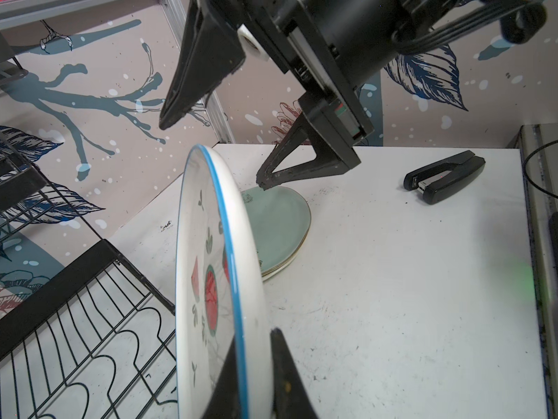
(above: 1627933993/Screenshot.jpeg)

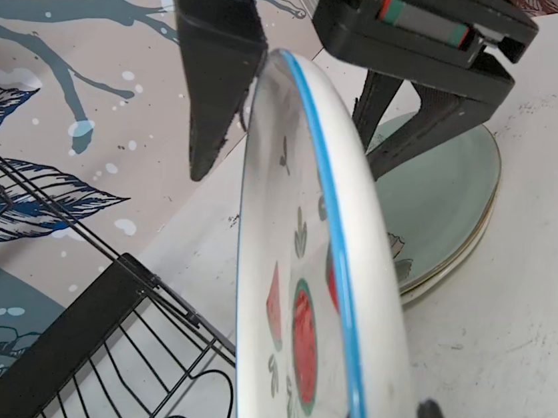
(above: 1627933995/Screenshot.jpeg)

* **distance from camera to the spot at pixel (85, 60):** 0.644 m
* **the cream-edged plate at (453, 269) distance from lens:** 0.323 m
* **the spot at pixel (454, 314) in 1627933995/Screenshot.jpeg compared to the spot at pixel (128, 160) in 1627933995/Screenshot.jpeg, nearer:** the spot at pixel (454, 314) in 1627933995/Screenshot.jpeg
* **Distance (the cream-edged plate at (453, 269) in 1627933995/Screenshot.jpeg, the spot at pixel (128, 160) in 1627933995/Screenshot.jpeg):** 0.502 m
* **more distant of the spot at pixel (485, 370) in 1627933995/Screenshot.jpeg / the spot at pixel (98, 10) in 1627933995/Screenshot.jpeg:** the spot at pixel (98, 10) in 1627933995/Screenshot.jpeg
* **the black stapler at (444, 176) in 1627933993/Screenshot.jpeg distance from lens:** 0.365 m
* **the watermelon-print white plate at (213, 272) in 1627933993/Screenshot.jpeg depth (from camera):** 0.160 m
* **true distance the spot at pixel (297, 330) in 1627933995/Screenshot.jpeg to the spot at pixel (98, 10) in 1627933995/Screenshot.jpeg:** 0.597 m
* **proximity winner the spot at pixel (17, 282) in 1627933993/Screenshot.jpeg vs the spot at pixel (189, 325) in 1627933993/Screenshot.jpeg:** the spot at pixel (189, 325) in 1627933993/Screenshot.jpeg
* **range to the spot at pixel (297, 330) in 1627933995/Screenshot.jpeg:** 0.170 m
